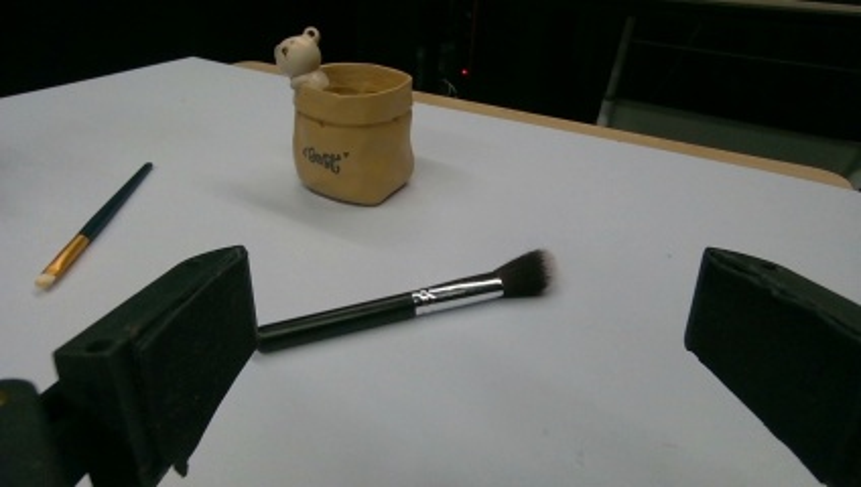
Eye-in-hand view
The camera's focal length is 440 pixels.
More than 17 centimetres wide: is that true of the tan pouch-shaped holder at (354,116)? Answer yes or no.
no
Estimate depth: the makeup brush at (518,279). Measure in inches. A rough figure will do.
I'd estimate 9 inches.
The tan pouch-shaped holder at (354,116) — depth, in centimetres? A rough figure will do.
Looks like 26 centimetres.
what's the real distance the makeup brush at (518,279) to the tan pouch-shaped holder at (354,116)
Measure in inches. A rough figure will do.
Estimated: 5 inches.
